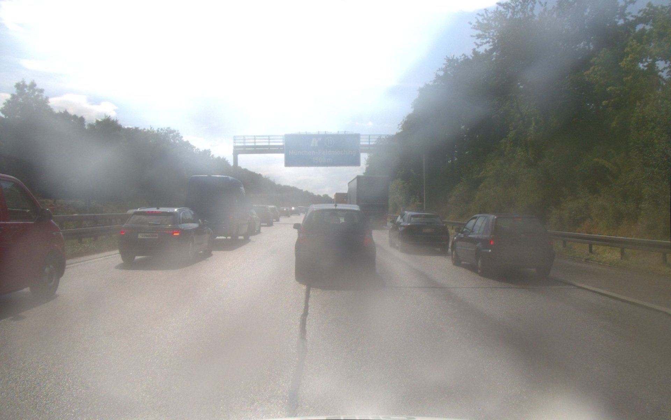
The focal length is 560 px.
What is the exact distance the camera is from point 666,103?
23.0 meters

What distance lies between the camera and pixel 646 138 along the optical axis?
70.7 ft

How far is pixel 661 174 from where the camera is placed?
20.3 m

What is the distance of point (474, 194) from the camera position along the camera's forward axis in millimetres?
49318

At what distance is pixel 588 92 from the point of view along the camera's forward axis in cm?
3069

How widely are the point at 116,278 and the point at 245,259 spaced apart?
5.27 m

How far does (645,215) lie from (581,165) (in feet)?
24.5

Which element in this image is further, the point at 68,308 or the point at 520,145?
the point at 520,145

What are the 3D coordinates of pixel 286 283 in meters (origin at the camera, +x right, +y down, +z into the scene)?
(-1.10, 1.48, 11.44)

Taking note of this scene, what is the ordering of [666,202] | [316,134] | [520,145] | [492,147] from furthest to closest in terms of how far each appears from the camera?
[492,147], [316,134], [520,145], [666,202]

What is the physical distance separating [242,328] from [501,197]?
34495mm

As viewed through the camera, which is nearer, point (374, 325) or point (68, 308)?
point (374, 325)

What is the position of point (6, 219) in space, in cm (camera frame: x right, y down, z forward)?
(-467, 17, 788)

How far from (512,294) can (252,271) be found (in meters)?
6.09

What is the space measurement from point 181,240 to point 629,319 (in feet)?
34.2

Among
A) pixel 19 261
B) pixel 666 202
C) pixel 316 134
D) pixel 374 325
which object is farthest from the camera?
pixel 316 134

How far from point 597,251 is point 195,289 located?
14.2 m

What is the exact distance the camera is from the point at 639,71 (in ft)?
87.8

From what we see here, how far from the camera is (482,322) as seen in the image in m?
7.58

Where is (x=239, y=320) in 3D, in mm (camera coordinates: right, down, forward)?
(-1389, 1478, 7733)

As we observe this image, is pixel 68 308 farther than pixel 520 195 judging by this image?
No

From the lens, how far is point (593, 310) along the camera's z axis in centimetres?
855

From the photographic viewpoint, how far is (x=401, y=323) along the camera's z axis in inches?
298
